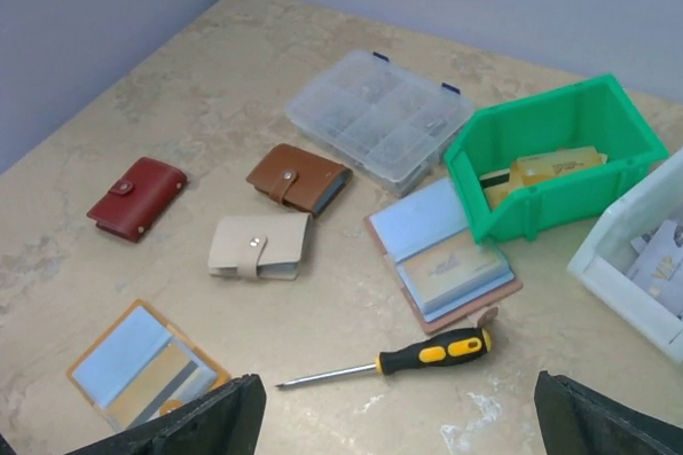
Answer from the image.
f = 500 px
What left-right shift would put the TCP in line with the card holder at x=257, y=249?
15.5cm to the left
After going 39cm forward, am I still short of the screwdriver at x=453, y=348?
No
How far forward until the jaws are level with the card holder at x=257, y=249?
29.9cm
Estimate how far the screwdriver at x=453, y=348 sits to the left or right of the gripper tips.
4.2cm to the right
